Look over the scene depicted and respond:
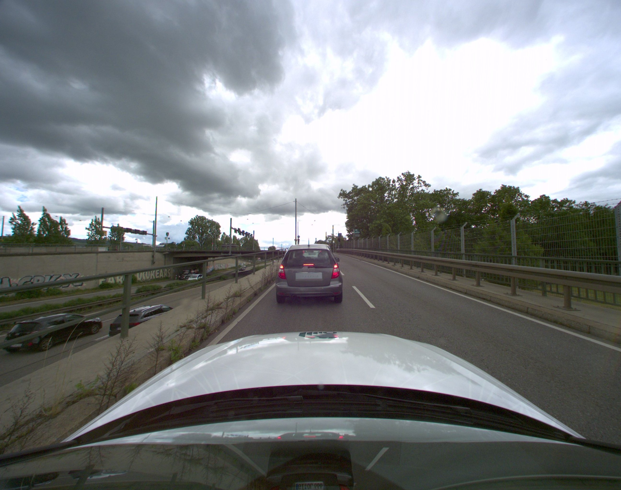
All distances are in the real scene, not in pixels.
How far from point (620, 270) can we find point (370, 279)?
6.60 m

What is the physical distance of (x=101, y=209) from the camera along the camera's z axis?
57152 millimetres

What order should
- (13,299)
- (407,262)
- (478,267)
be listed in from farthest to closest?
(13,299), (407,262), (478,267)

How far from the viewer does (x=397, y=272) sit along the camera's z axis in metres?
12.6

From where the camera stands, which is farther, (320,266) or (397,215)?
(397,215)

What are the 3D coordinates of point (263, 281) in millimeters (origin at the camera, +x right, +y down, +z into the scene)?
(-1816, 1321, 8184)

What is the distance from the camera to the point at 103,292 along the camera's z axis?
33.6 metres

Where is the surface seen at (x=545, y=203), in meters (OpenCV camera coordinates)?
(54.37, -9.26, 54.74)

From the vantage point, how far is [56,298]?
92.6 ft

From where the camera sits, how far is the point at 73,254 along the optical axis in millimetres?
33119

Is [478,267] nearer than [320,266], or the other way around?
[320,266]

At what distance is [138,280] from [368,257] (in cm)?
4569

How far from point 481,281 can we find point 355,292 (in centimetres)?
477

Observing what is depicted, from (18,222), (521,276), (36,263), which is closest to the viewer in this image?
(521,276)

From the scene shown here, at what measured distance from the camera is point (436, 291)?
7550 mm

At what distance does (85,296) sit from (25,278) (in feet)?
19.3

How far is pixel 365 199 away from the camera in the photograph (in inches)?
1428

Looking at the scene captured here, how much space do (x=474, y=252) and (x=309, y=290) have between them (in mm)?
7308

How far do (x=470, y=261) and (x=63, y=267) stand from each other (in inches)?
1827

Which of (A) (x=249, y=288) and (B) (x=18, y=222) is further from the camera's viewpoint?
(B) (x=18, y=222)

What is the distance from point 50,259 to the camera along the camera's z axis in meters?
30.2

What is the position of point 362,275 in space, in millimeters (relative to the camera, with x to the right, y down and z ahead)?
(2322, 1560, 11343)

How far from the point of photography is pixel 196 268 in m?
69.3
